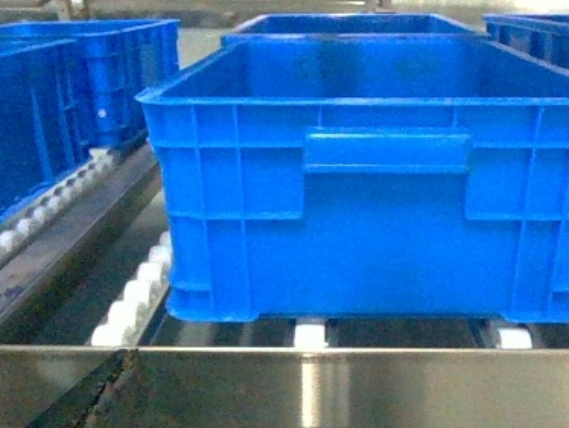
Camera distance of the point at (225,267)? In centimeters, please. Return JSON. -> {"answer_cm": 42.7}
Does the point at (548,54) or the point at (19,340) sit farther from the camera? Return JSON. -> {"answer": "point at (548,54)"}
In three-dimensional space, how far apart are the point at (327,255) and the point at (548,54)? In centimeters, please. Return JSON. -> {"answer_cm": 62.8}
The point at (95,171) or the point at (470,171): which one is farther away from the camera? Return JSON. -> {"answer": "point at (95,171)"}
